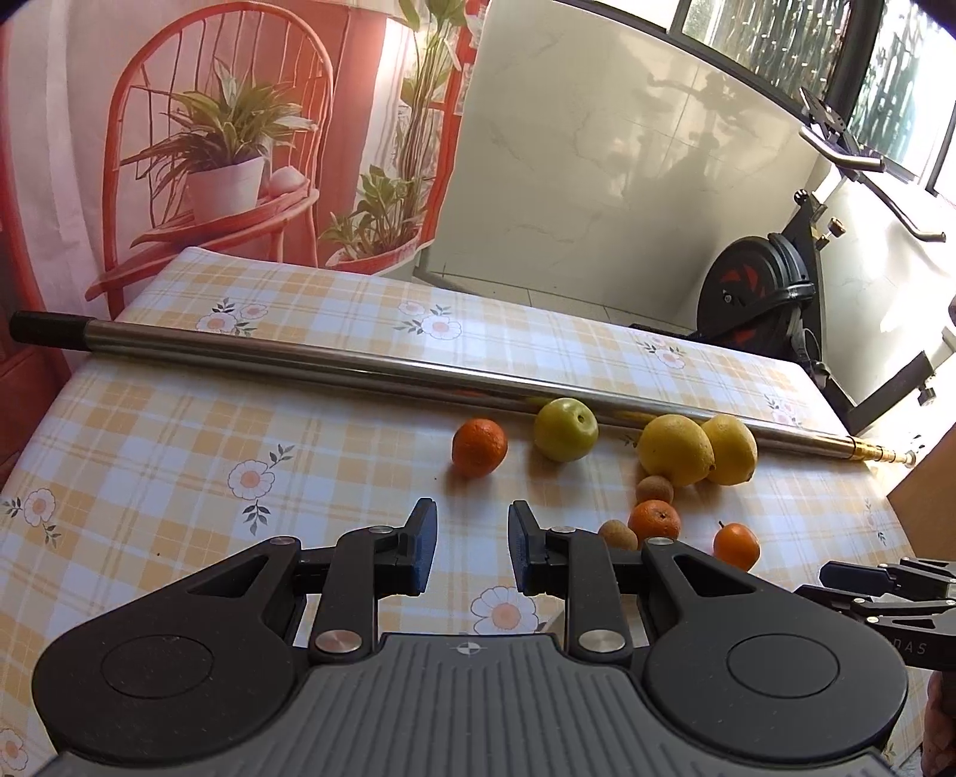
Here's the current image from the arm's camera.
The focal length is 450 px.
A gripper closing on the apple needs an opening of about 4.8 cm.
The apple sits 30.8 cm from the camera.
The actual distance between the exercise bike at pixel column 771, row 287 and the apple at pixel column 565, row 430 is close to 115.6 cm.
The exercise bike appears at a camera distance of 105.3 cm.
